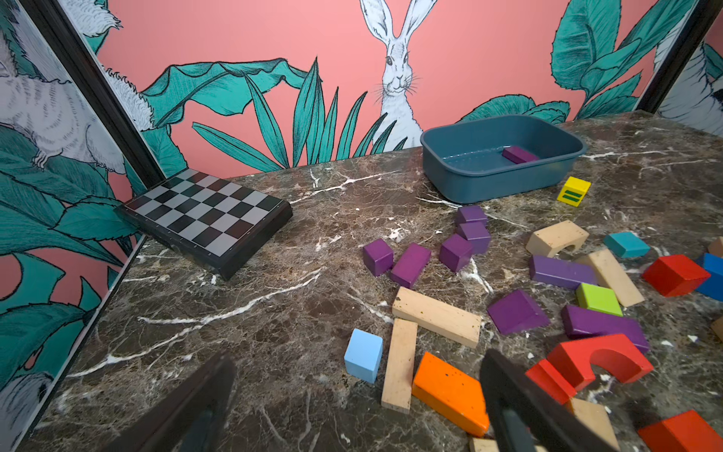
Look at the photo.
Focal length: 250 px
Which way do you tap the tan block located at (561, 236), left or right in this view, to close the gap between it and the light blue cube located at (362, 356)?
left
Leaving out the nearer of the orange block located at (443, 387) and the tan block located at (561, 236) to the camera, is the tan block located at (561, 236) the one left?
yes
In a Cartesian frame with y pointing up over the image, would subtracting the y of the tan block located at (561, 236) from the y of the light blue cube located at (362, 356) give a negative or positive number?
negative
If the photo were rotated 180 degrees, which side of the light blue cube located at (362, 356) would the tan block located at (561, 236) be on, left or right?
left
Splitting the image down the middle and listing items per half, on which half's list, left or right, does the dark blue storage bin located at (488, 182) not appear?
left
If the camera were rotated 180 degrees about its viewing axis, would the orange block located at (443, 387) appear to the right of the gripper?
no
